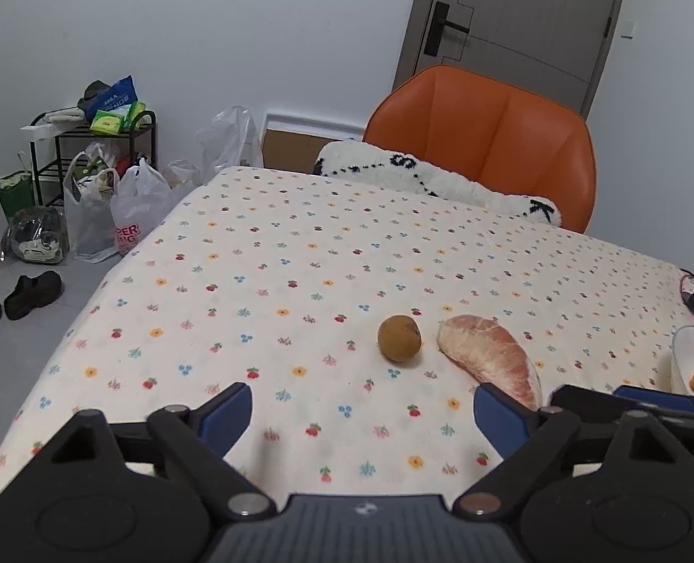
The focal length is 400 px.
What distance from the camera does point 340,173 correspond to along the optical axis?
0.713 m

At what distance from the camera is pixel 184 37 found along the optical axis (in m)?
1.327

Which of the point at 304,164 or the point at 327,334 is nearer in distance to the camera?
the point at 327,334

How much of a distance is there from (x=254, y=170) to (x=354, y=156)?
327mm

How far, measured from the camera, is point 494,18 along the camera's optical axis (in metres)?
1.259

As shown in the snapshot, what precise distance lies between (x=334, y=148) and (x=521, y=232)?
433 mm

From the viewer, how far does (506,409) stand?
0.379 ft

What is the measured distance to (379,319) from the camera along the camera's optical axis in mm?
262

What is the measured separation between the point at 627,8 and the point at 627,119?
1.880 ft

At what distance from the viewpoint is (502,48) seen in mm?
1334

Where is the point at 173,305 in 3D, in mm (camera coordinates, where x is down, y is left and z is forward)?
(14, 111, 236)

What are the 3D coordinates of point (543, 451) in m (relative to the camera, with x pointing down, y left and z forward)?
(0.036, -0.042, 0.071)

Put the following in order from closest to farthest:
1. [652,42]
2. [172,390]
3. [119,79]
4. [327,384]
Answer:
[172,390], [327,384], [652,42], [119,79]

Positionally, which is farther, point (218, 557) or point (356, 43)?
point (356, 43)

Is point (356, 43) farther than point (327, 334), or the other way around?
point (356, 43)

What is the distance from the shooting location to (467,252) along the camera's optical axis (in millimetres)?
365

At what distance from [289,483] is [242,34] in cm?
166.1

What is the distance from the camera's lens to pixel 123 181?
1186 mm

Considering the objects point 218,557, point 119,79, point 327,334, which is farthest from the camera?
point 119,79

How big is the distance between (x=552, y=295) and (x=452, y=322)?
0.471 feet

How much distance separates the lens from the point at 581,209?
2.072 feet

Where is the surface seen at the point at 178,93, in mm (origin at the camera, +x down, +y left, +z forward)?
(-817, 738, 1471)

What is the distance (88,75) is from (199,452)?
2021mm
